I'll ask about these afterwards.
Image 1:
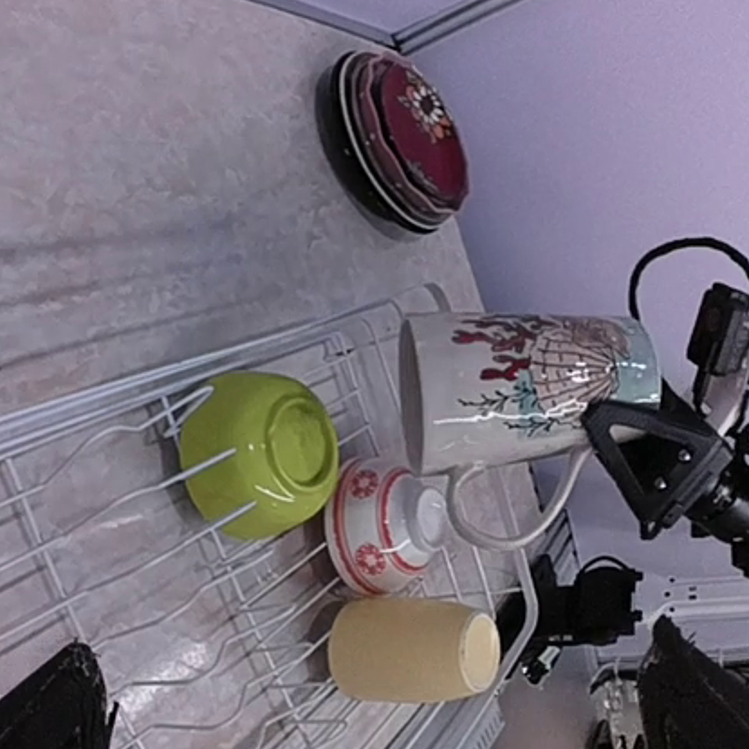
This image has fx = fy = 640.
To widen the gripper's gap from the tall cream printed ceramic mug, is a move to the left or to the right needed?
left
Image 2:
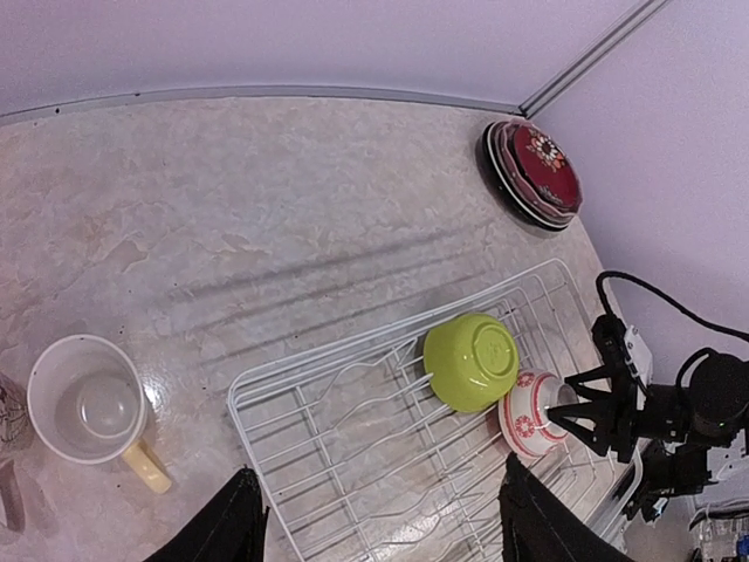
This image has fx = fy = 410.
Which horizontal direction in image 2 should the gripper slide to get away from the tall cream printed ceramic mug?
right
